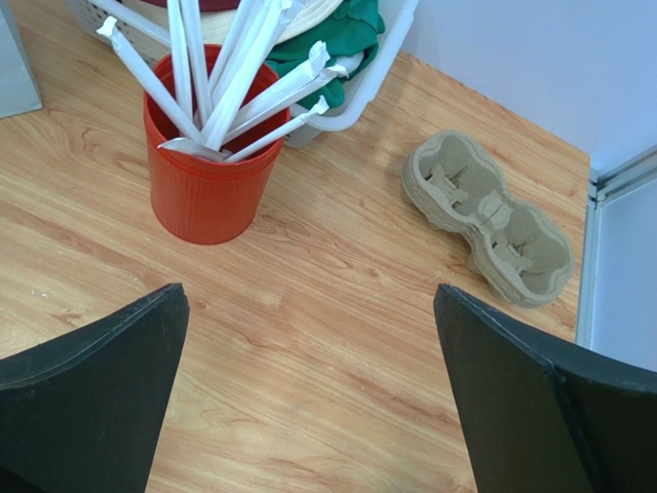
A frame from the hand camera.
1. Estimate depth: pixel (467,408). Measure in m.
Measured from the camera, pixel (467,408) is 0.122 m away.
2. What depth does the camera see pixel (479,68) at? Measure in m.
Pixel (479,68) has a depth from the camera of 0.604 m.
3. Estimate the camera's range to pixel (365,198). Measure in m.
In camera coordinates, pixel (365,198) has a depth of 0.509 m.
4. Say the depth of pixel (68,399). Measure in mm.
The z-distance from the camera to pixel (68,399) is 78 mm.
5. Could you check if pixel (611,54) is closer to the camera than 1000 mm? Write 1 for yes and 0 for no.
1
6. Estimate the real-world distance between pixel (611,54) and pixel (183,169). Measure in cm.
The straight-line distance between pixel (611,54) and pixel (183,169) is 52.5 cm.
